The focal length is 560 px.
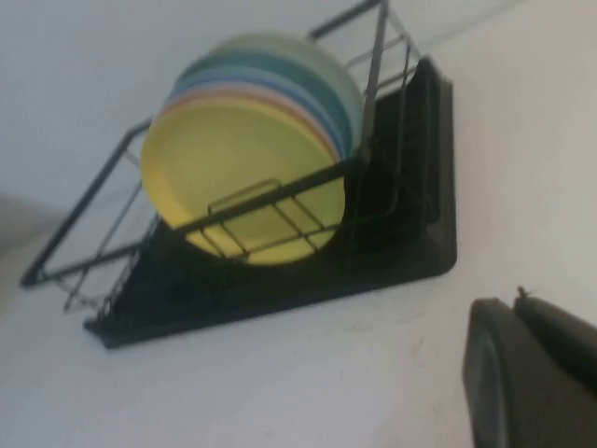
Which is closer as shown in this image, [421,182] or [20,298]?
[421,182]

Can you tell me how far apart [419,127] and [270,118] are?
0.499 feet

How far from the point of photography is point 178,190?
1.744 ft

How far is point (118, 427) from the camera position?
539mm

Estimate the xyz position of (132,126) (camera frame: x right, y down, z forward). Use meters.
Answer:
(-0.241, -0.159, 0.864)

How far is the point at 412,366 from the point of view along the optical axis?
1.278 ft

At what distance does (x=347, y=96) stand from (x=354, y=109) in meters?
0.01

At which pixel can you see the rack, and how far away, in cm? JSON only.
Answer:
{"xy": [410, 233], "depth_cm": 42.5}

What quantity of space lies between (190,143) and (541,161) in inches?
11.48

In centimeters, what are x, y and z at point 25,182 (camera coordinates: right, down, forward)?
(-46.6, -8.4, 100.0)

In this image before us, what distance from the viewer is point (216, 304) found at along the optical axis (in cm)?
54.2

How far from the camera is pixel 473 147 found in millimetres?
518

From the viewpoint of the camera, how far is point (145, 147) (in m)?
0.50

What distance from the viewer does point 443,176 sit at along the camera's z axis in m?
0.48

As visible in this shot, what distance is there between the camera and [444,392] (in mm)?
362

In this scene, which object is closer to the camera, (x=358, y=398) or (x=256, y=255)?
(x=358, y=398)

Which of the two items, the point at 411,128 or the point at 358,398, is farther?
the point at 411,128
